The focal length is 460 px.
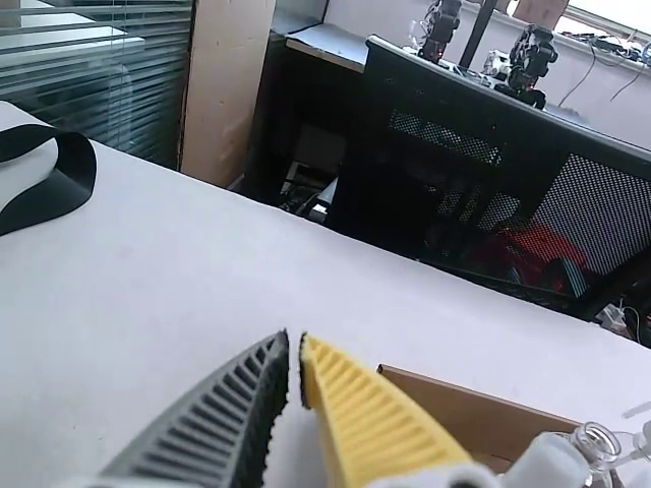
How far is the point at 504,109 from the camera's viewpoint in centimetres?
67.9

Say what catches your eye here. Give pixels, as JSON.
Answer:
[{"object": "black strap", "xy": [49, 181]}]

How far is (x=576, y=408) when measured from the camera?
0.41 metres

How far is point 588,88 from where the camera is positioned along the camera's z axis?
7.216 ft

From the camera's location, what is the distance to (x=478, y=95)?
0.68m

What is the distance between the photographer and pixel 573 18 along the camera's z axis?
6.963 feet

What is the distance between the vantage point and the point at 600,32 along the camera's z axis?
210.6 cm

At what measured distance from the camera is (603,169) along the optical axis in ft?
2.19
